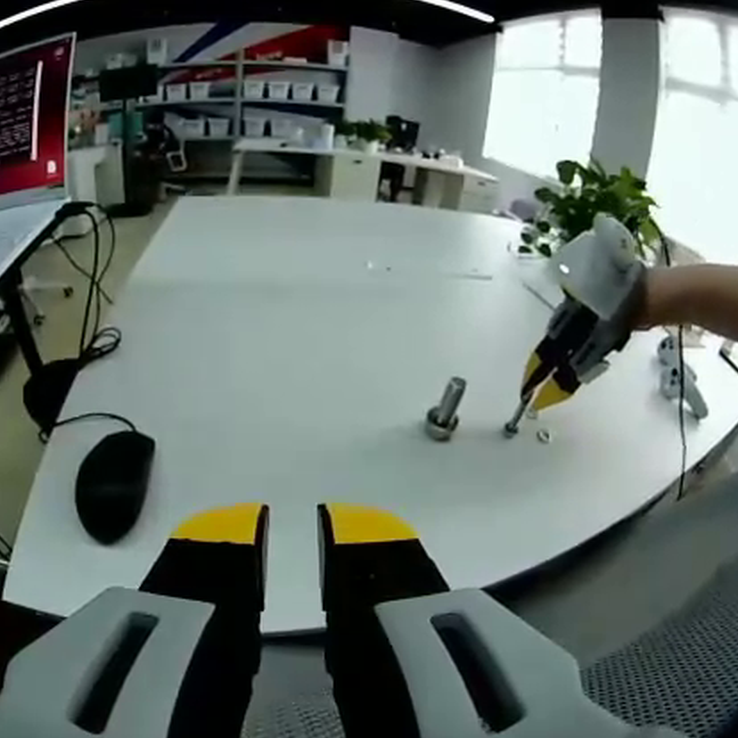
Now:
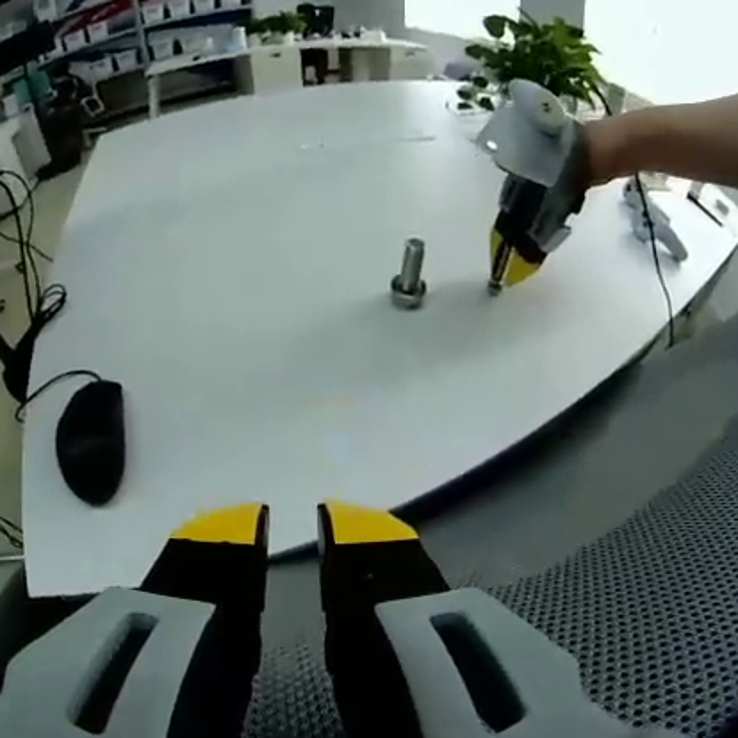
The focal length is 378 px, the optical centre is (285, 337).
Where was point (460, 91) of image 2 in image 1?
[523, 234]
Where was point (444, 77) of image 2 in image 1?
[510, 214]
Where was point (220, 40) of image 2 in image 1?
[309, 132]
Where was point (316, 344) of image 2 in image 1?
[346, 456]
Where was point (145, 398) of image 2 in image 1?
[174, 460]
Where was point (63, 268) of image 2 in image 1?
[122, 314]
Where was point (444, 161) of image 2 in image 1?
[496, 303]
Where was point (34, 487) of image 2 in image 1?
[42, 506]
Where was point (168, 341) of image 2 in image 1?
[209, 416]
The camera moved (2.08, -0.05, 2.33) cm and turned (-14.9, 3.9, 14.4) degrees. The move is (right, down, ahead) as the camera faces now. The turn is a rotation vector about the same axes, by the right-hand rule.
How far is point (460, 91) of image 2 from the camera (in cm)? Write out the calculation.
Same point in image 1: (523, 234)
Lens distortion: too large to triangulate
Estimated depth ≈ 76.1 cm
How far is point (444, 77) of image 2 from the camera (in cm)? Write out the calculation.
Same point in image 1: (510, 214)
Lens distortion: too large to triangulate
Estimated depth ≈ 286.9 cm
